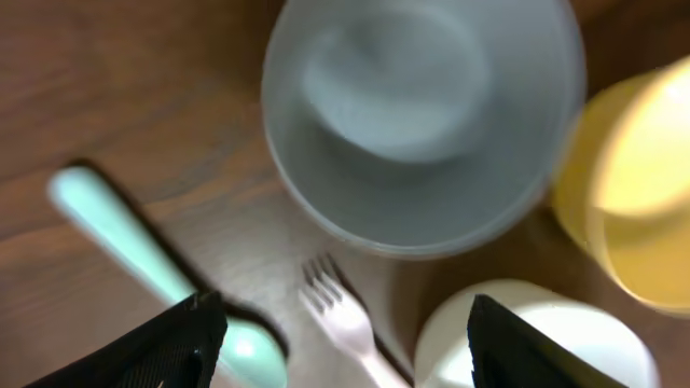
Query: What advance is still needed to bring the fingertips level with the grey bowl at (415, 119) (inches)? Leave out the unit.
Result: 4.0
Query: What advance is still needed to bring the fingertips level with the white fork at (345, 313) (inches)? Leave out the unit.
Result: 3.0
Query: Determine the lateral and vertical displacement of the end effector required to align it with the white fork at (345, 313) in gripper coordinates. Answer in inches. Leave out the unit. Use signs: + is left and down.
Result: [-0.1, +2.8]
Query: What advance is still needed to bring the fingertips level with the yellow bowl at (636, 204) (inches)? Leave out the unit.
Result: 4.2
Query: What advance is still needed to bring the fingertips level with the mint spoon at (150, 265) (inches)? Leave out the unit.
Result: 2.8
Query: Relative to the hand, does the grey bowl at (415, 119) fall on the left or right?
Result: right
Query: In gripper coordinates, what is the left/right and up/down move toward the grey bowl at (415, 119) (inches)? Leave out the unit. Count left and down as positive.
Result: [-1.4, -1.3]
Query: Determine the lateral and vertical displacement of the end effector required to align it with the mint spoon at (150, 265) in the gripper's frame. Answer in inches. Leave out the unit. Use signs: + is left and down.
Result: [+3.8, +1.4]
